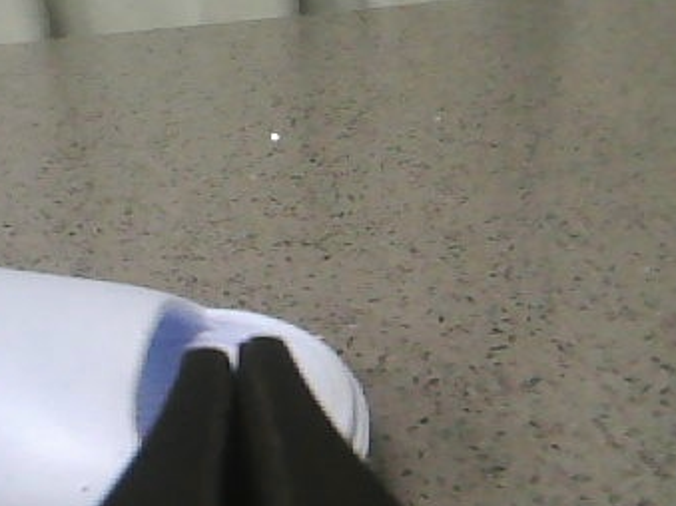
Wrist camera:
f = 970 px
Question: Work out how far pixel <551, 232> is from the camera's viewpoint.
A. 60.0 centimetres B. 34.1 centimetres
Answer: B.

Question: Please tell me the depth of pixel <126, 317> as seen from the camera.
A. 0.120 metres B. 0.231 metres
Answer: B.

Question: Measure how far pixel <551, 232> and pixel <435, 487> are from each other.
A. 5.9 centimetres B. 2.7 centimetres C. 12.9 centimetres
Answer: C.

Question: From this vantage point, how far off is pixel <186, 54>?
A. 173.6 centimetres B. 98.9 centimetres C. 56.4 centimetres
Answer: C.

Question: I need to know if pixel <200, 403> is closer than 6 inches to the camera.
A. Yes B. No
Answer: A.

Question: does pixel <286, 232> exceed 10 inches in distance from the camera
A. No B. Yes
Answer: B.

